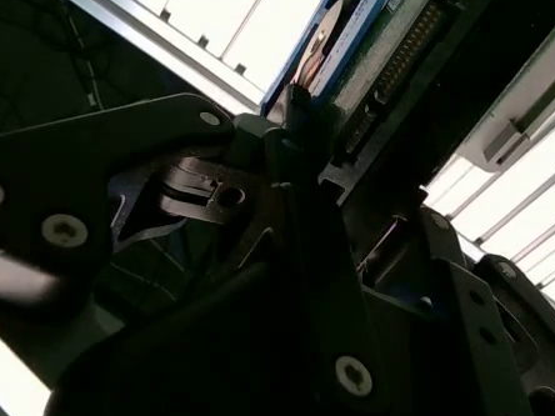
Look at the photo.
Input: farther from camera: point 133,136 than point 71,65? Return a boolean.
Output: False
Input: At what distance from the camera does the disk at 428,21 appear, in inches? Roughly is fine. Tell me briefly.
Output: 4 in, roughly.
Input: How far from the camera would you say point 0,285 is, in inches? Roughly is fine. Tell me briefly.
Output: Roughly 3 in.
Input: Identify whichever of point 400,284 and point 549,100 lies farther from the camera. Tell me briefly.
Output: That's point 549,100.
